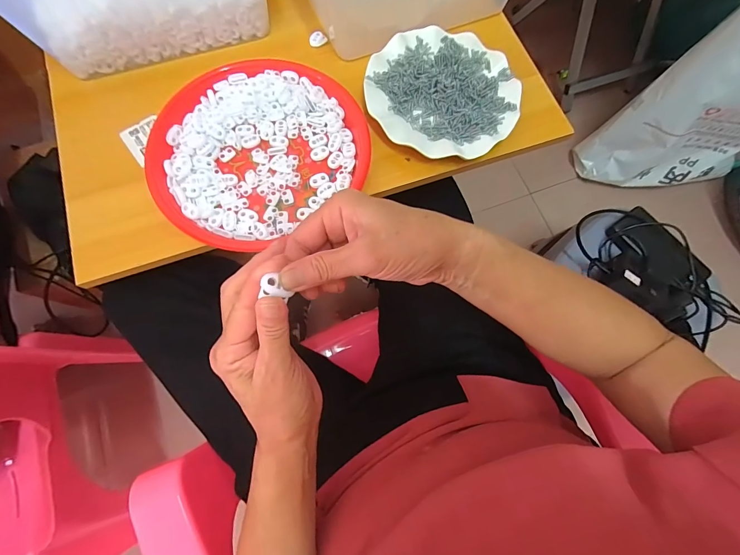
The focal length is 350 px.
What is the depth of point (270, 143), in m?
0.39
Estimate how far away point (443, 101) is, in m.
0.42
